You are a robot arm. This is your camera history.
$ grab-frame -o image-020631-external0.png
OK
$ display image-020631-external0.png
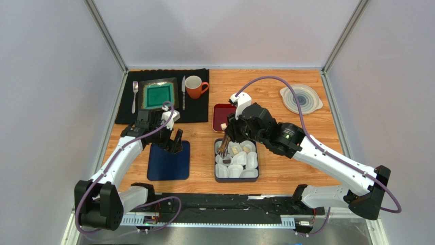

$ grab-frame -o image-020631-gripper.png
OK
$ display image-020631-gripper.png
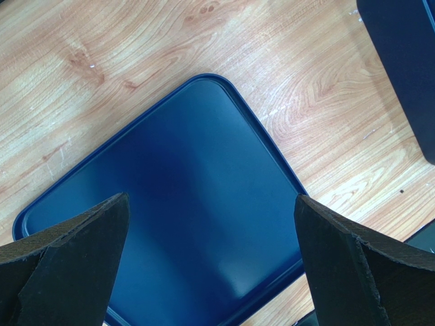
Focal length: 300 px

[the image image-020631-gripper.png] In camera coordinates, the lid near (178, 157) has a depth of 21.7 cm.
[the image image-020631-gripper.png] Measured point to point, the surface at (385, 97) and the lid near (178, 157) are 17.8 cm apart.
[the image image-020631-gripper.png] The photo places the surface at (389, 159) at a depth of 25.9 cm.
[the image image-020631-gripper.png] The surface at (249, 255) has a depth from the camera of 24.9 cm.
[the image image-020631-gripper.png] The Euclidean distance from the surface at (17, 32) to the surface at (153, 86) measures 8.7 cm.
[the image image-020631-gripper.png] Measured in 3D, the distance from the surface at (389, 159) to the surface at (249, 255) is 14.9 cm.
